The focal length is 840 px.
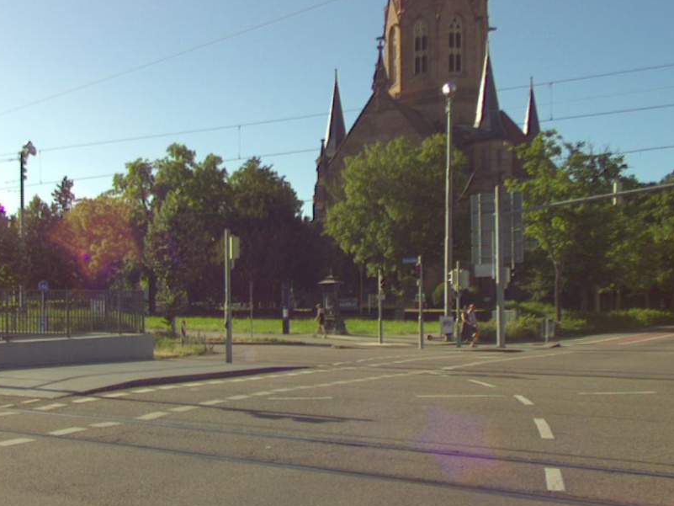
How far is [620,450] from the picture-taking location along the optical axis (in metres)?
8.60

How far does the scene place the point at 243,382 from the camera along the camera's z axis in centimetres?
1519

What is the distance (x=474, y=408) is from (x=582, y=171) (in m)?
45.7

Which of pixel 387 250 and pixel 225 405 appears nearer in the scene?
pixel 225 405

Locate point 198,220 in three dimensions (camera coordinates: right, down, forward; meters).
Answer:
(-7.12, -1.65, 42.70)

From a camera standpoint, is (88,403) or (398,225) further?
(398,225)

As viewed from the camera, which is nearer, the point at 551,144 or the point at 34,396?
the point at 34,396

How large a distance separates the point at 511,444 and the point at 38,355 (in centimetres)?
1265

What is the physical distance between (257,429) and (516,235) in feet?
90.1

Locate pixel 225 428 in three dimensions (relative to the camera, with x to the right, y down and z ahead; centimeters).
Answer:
(-133, 203, 987)

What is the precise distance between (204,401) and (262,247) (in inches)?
2609

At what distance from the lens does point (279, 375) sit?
17.3m

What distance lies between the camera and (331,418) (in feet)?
34.3

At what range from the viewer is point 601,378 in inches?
689

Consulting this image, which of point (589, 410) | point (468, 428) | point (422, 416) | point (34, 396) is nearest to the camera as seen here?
point (468, 428)

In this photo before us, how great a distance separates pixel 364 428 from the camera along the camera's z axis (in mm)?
9798

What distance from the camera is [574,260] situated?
6388 centimetres

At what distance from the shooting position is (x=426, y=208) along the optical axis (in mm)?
69063

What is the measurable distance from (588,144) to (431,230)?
14706mm

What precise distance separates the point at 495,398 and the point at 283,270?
6566 centimetres

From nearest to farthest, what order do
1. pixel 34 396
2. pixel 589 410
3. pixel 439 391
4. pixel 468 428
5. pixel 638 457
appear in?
1. pixel 638 457
2. pixel 468 428
3. pixel 589 410
4. pixel 34 396
5. pixel 439 391

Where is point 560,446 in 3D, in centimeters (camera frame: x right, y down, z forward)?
(213, 186, 874)

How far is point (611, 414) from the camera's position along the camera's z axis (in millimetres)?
11049
